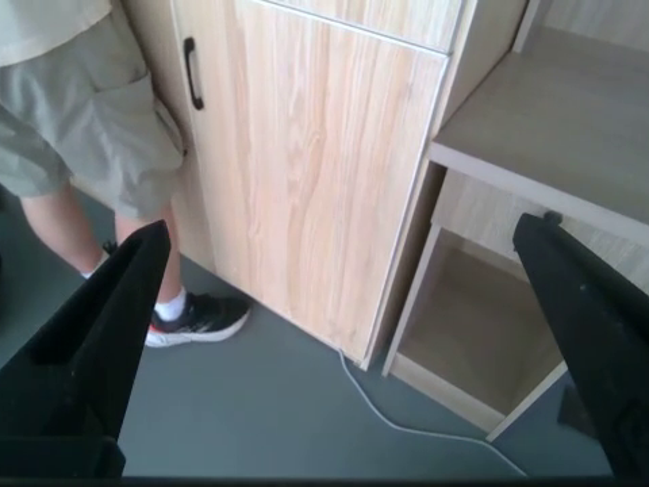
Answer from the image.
What distance is the spot at pixel (47, 253) from the camera at? In centimetres, please.
Answer:
116.7
Could you tell me how far apart the floor located at (272, 420) and the spot at pixel (47, 253) really are? In centimetres, please.
Answer:
76.5
What's the camera depth reading for the spot at pixel (214, 430)? In centimetres, please.
Answer:
93.3
Compute the depth of the floor located at (272, 420) in camera coordinates. In centimetres, please.
Answer:
95.6
which one closer to camera, the spot at pixel (88, 76) or the spot at pixel (171, 310)?
Answer:
spot at pixel (88, 76)
The spot at pixel (383, 441) is how far from the camera? In centimetres, please.
Answer:
95.0
distance from camera to the spot at pixel (47, 284)? In centimetres, please.
Answer:
111.0
